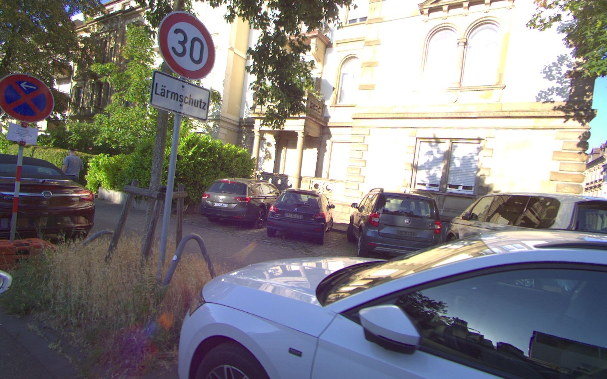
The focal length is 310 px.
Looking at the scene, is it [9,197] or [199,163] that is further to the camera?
[199,163]

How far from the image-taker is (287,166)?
55.3 ft

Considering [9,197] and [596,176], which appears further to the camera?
[596,176]

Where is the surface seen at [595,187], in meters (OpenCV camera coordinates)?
(47.99, -1.73, 51.59)

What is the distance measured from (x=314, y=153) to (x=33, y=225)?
12325 mm

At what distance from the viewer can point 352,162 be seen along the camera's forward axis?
13074 mm

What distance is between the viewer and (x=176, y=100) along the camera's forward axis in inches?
117

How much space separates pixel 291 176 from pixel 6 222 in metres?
11.0

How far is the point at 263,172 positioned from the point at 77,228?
419 inches

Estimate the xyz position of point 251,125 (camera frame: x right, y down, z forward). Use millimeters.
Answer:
(-3053, -3994, 17960)

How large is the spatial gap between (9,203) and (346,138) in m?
12.6

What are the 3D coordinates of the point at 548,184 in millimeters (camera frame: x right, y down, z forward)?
(7622, -409, 9749)

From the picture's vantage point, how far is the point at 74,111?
26.8 m

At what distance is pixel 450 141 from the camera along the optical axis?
11339 mm

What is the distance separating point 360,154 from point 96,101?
25.9 meters

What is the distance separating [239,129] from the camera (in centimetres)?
1862

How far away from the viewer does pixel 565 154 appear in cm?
954

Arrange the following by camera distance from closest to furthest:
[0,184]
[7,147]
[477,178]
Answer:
[0,184] → [477,178] → [7,147]

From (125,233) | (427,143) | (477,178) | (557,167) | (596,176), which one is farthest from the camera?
(596,176)

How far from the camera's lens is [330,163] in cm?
1552

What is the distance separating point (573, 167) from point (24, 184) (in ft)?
42.8

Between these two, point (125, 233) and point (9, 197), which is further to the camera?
point (125, 233)

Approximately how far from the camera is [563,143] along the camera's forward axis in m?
9.60
